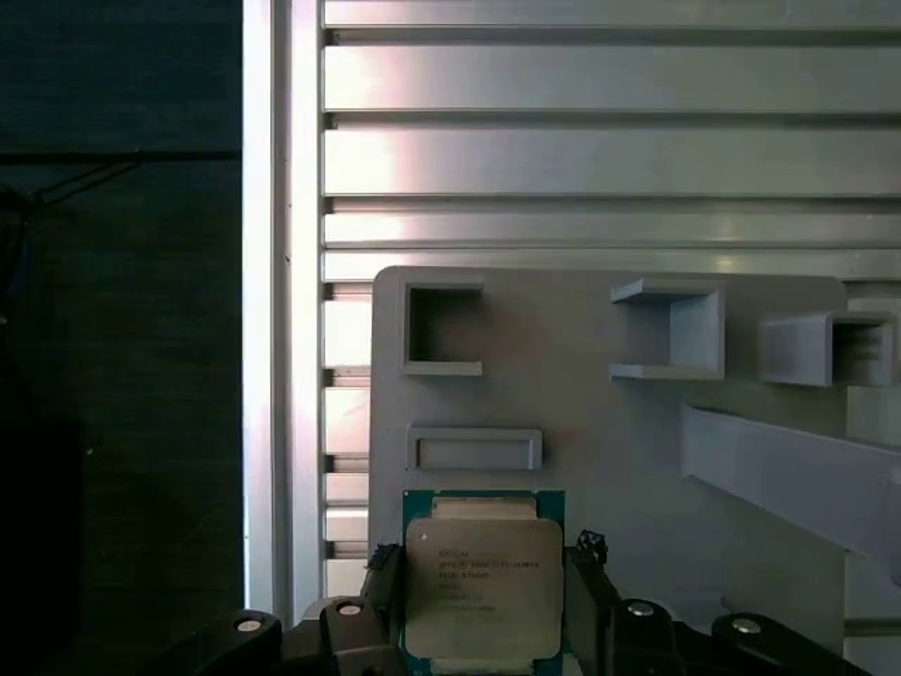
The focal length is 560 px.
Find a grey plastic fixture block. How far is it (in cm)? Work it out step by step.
Pixel: (824, 348)
Endpoints: (828, 311), (828, 386)
Span in pixels = 386 - 311 = 75 px
Actual span ≈ 2.9 cm
Depth = focal length × actual span / span in pixels = 560 × 2.9 / 75 = 21.7 cm
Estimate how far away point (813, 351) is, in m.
0.22
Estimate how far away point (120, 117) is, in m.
1.09
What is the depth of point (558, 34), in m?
0.26
